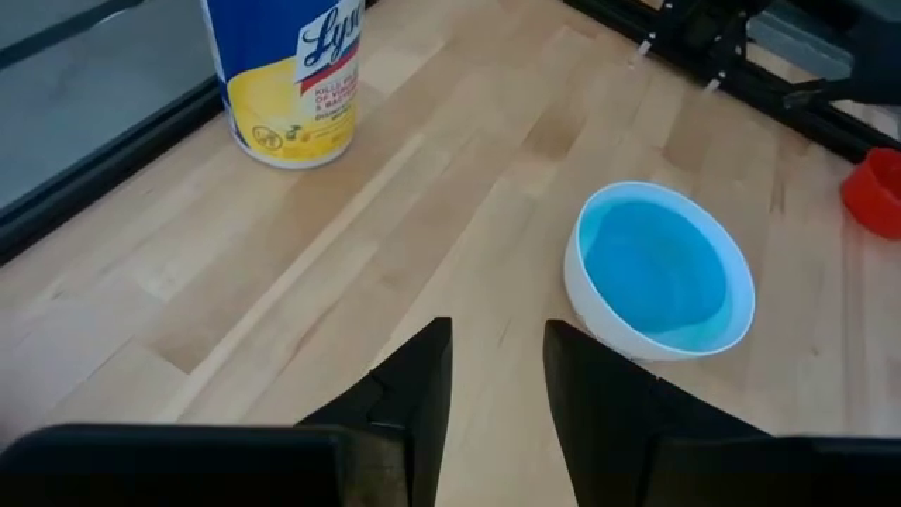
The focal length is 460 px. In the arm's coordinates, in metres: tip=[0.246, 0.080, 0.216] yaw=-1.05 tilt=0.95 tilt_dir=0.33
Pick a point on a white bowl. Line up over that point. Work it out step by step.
White bowl: pixel (706, 330)
Going straight down, the gripper lands at: (382, 473)
Error right in the image ≈ 0.243 m
Error up in the image ≈ 0.106 m
Image right, in the arm's axes = (cos(yaw), sin(yaw)) = (cos(-1.05), sin(-1.05)) = (0.498, -0.867)
Image up, in the arm's axes = (-sin(yaw), cos(yaw)) = (0.867, 0.498)
Move = error right × image right + error up × image up = 0.243 × (0.498, -0.867) + 0.106 × (0.867, 0.498) = (0.213, -0.158) m
Target = tip + move = (0.246, 0.080) + (0.213, -0.158) = (0.459, -0.078) m
Length of the move = √(0.213² + (-0.158)²) = 0.265 m
Lined up before the move (within 0.02 m)? 0.265 ≥ 0.02, so no
